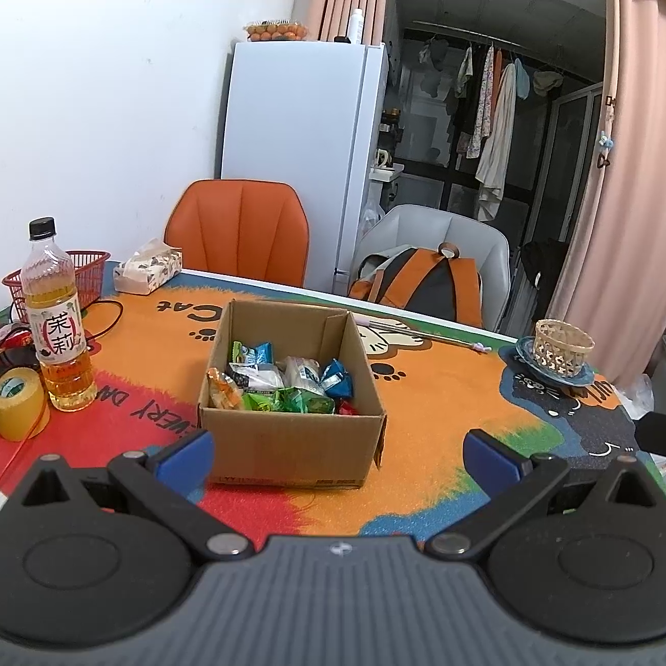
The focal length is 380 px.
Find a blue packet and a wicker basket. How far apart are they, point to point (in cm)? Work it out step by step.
Blue packet: at (336, 380), depth ≈ 42.3 cm
Wicker basket: at (561, 345), depth ≈ 55.4 cm
Gap in the image plane ≈ 36.9 cm
Depth gap = 55.4 − 42.3 = 13.1 cm
Distance = √(gap in the image plane² + depth gap²) = √(36.9² + 13.1²) = 39.2 cm
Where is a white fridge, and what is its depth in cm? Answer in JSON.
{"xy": [305, 105], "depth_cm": 112.2}
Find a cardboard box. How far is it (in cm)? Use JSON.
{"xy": [259, 447], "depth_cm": 30.6}
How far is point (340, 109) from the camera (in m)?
1.117
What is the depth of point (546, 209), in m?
2.781
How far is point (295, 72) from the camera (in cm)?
106.5
